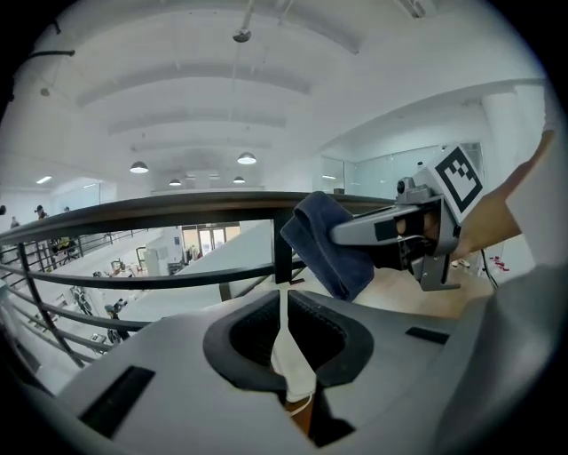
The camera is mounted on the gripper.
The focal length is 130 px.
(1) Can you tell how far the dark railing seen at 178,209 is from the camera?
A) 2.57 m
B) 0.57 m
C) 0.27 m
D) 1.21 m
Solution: C)
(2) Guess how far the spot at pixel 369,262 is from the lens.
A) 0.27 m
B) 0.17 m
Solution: B)
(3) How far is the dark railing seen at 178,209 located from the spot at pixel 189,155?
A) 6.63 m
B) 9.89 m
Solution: A)
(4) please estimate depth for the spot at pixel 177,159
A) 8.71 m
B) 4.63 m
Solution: B)
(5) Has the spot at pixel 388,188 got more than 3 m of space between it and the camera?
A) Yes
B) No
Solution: A)
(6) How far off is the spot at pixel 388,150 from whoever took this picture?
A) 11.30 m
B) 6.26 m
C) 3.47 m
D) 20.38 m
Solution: C)
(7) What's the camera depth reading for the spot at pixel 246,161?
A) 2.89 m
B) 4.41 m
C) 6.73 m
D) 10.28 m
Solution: B)
